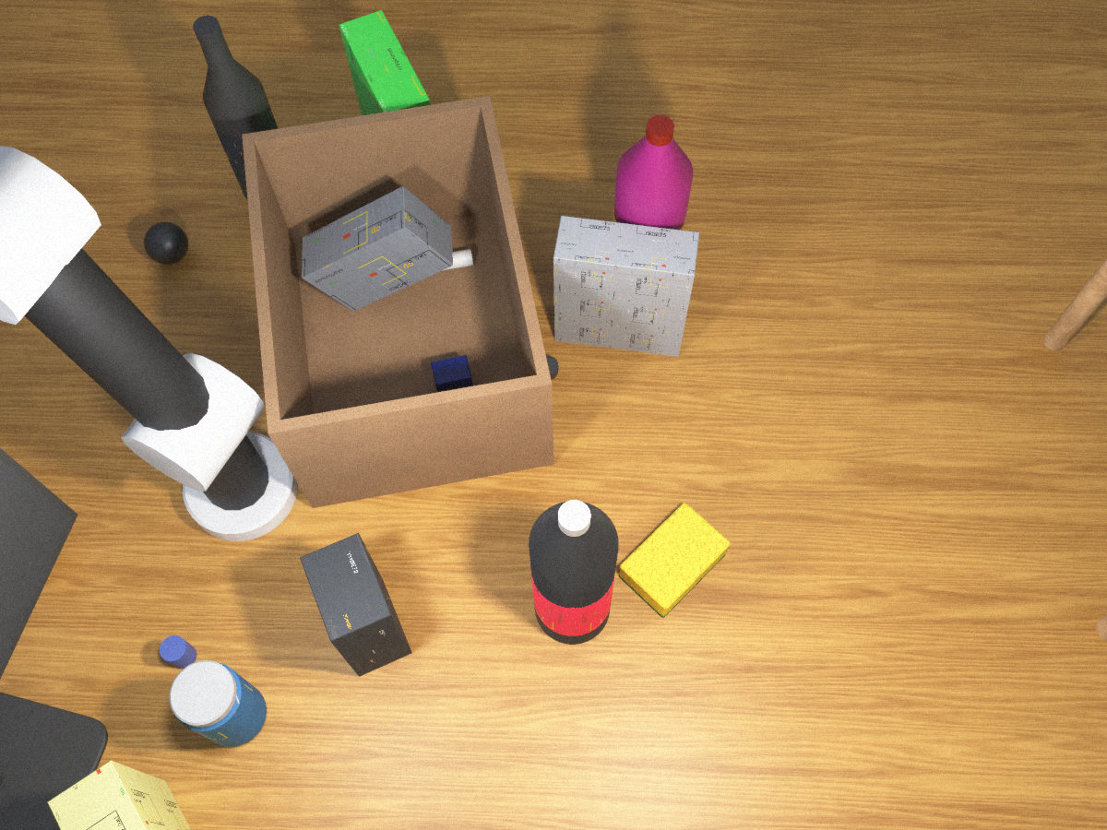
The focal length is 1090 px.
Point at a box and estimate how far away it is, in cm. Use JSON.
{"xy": [377, 250], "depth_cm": 133.0}
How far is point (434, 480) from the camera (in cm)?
132.5
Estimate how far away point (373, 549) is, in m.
1.306
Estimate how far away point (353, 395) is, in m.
1.391
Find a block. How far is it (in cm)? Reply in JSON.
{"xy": [452, 373], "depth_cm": 135.2}
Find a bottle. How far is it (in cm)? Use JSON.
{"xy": [573, 570], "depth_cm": 103.1}
